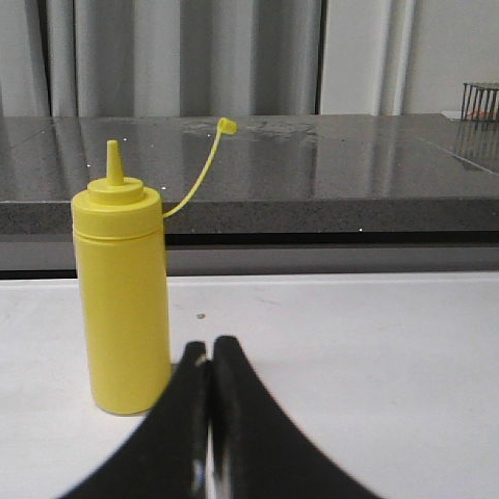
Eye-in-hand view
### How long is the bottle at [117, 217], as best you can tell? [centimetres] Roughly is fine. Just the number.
20

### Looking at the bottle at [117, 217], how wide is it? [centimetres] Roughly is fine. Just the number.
6

